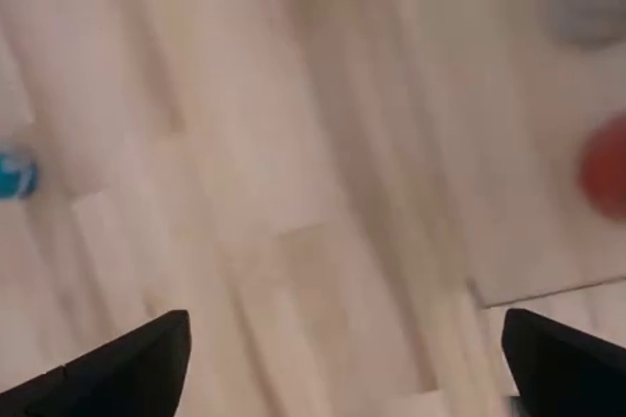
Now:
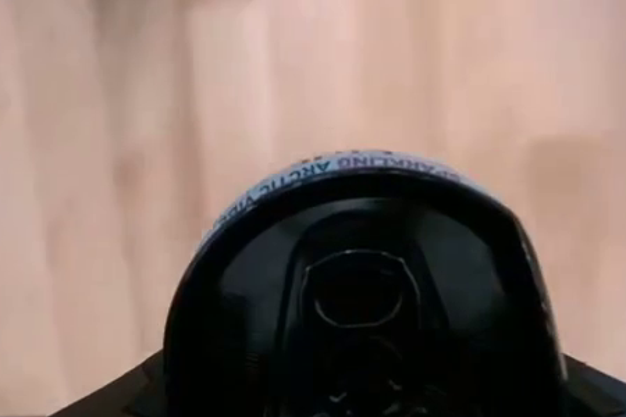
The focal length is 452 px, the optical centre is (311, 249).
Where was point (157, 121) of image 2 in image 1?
[71, 266]
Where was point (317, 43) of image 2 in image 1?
[137, 204]
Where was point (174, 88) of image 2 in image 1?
[74, 246]
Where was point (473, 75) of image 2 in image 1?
[228, 202]
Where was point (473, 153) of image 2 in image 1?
[242, 251]
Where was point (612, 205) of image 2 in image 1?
[342, 267]
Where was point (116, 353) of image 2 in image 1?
hidden
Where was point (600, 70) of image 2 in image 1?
[306, 179]
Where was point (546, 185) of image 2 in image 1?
[293, 263]
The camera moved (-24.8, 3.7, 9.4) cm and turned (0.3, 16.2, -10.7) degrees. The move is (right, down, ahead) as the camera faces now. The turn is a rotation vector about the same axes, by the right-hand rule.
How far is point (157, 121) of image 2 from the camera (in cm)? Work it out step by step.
Match in image 1: (71, 266)
Lens distortion: small
With the camera's turn undone = (71, 266) rotated by (-0.3, -16.2, 10.7) degrees = (-126, 204)
Parallax in x = -126 - 157 = -283 px
Pixels from centre = -126 - 311 = -437 px
Depth = (focal length * move right - pixels from centre * move ahead) / parallax = (452 * (-24.8) - (-437) * 9.4) / (-283) = (-11209.6 - (-4107.8)) / (-283) = -7101.8 / (-283) = 25.1 cm
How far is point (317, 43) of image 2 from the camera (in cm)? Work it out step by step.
Match in image 1: (137, 204)
Lens distortion: small
With the camera's turn undone = (137, 204) rotated by (-0.3, -16.2, 10.7) degrees = (-17, 149)
Parallax in x = -17 - 317 = -334 px
Pixels from centre = -17 - 311 = -328 px
Depth = (focal length * move right - pixels from centre * move ahead) / parallax = (452 * (-24.8) - (-328) * 9.4) / (-334) = (-11209.6 - (-3083.2)) / (-334) = -8126.4 / (-334) = 24.3 cm
